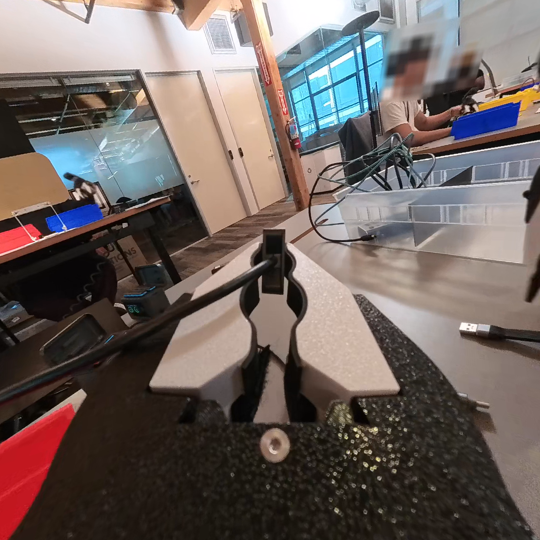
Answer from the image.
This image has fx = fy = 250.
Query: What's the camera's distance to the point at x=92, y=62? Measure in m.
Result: Close to 3.050 m.
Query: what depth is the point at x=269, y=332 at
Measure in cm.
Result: The point at x=269, y=332 sits about 33.0 cm away.
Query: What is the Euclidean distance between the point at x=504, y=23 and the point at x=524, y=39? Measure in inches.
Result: My estimate is 18.9 in.
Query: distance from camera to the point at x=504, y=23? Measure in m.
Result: Roughly 4.545 m from the viewpoint.
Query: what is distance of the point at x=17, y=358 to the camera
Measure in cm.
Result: About 39.0 cm.
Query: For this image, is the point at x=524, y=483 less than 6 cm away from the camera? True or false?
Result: false
